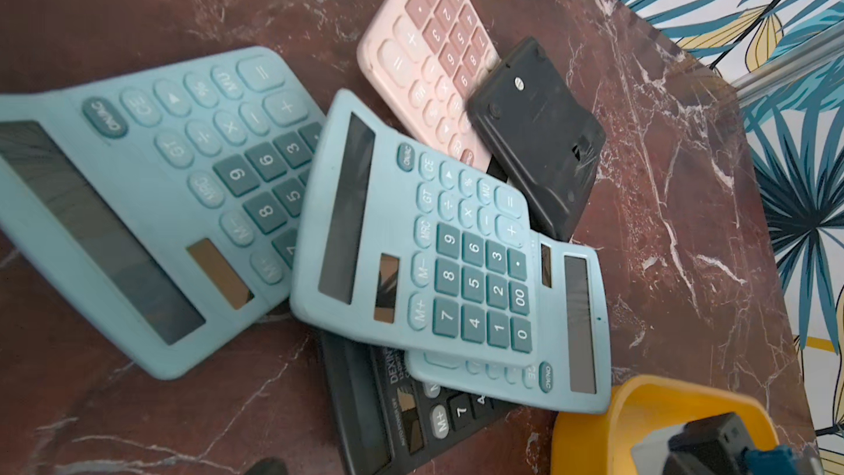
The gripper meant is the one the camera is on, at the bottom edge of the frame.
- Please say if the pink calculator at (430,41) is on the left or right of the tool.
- For the pink calculator at (430,41), it's left.
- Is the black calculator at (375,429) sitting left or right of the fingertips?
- Hmm, left.
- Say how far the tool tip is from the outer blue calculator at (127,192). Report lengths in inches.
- 7.0 inches.
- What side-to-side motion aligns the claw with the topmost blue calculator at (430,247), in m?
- Roughly 0.024 metres left.
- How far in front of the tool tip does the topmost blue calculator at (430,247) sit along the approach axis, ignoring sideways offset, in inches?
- 5.2 inches forward.
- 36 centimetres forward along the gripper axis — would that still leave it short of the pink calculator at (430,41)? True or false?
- false
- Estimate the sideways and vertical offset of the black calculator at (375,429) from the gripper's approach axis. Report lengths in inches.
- Go 2.0 inches left and 3.1 inches down.
